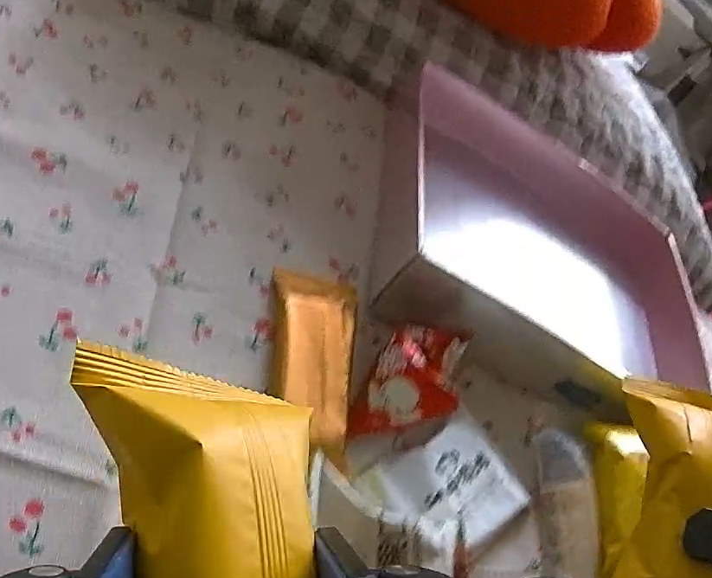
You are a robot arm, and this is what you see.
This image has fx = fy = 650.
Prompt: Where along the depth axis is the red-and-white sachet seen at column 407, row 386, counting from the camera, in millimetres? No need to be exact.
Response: About 264 mm.

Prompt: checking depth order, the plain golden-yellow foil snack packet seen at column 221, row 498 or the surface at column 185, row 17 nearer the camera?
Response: The plain golden-yellow foil snack packet seen at column 221, row 498.

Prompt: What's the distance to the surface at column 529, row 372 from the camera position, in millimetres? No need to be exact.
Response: About 326 mm.

